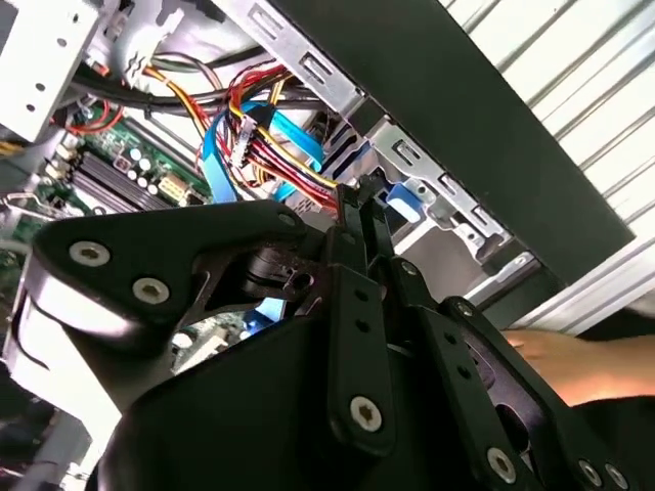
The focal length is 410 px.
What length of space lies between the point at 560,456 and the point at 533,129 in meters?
0.117

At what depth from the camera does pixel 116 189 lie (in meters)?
0.331

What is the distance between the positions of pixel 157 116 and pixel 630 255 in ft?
1.511

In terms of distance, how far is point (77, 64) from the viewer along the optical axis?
15.3 cm

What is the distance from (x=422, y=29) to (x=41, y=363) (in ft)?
0.465

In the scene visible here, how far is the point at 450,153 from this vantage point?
15.9cm

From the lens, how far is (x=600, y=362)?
45.2 centimetres

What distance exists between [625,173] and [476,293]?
25.9 centimetres

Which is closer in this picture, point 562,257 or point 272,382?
point 272,382

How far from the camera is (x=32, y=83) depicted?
15.2 cm

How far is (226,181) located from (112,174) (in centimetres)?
22.7

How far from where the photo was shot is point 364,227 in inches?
5.86

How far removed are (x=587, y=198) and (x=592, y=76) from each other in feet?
0.677

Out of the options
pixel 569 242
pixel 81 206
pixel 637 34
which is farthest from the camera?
pixel 81 206

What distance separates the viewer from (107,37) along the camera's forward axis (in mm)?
238

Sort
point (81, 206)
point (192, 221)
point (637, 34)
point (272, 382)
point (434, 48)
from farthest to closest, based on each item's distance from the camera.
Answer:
point (81, 206), point (637, 34), point (434, 48), point (192, 221), point (272, 382)

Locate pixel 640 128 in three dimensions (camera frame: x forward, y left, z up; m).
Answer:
(0.335, -0.262, 0.096)

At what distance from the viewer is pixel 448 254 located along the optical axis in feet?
0.875

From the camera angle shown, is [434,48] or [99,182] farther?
[99,182]

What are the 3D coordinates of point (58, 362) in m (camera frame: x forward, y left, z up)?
(0.072, 0.048, -0.021)

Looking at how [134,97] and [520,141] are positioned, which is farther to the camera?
[134,97]

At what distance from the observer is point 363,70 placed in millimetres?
143

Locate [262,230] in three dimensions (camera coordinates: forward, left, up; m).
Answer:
(0.103, 0.016, 0.003)
